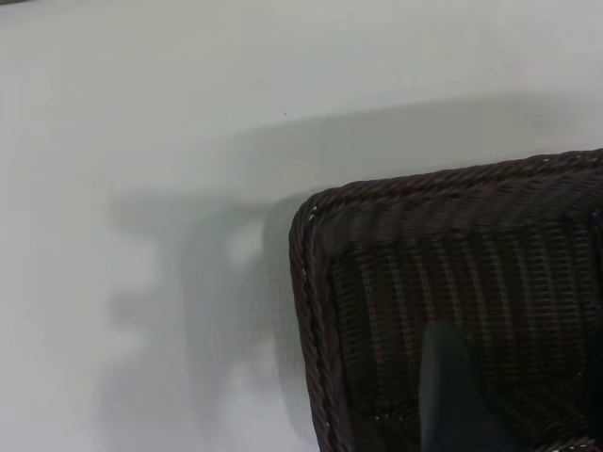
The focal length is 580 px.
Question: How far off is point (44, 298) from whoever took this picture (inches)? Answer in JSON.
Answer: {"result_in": 17.0}

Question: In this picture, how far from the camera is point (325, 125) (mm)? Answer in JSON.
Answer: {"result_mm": 479}

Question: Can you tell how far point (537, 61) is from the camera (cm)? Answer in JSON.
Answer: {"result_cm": 50.7}

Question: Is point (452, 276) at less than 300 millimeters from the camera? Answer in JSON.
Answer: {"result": false}

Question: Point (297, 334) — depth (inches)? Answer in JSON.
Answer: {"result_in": 18.2}

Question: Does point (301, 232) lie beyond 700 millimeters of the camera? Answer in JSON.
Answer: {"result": false}

